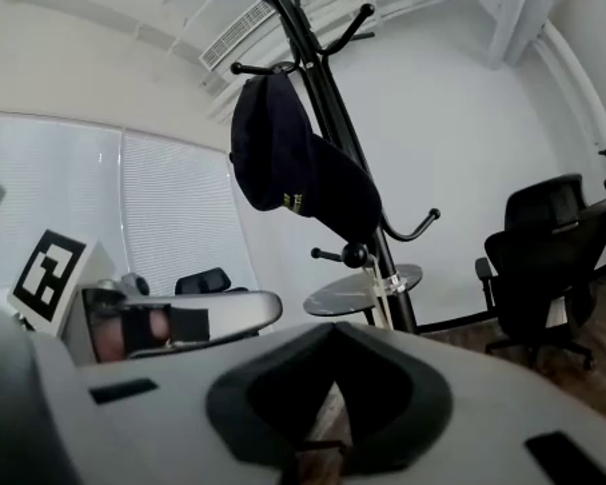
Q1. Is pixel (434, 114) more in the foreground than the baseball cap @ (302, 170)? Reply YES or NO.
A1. NO

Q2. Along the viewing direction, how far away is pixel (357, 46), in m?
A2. That's 1.407 m.

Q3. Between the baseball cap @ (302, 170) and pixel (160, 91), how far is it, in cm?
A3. ~240.3 cm

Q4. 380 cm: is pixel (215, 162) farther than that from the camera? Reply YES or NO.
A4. NO

